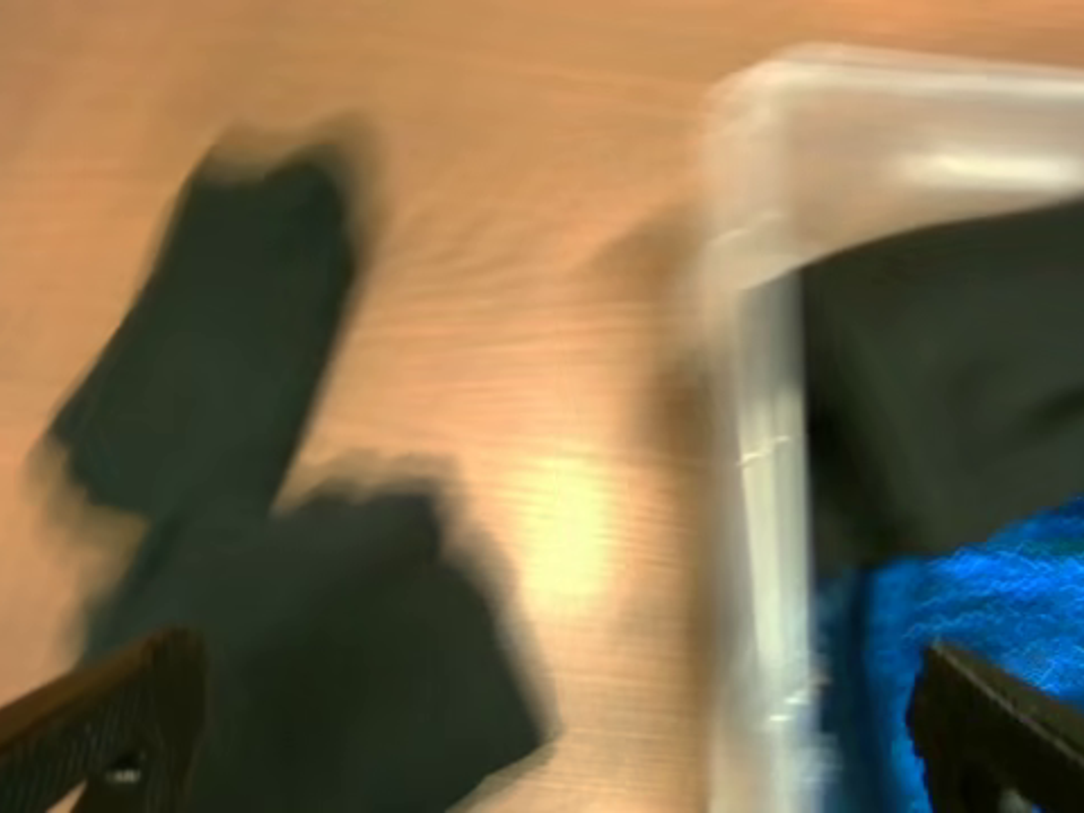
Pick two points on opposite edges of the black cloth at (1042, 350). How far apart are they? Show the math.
Real size ≈ 11.4 cm
Edge pixels: (1015, 212), (1072, 495)
Size in pixels = √((1072 − 1015)² + (495 − 212)²) = 289 px
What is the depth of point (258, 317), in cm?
34.9
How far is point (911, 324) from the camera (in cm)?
26.4
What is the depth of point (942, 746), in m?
0.09
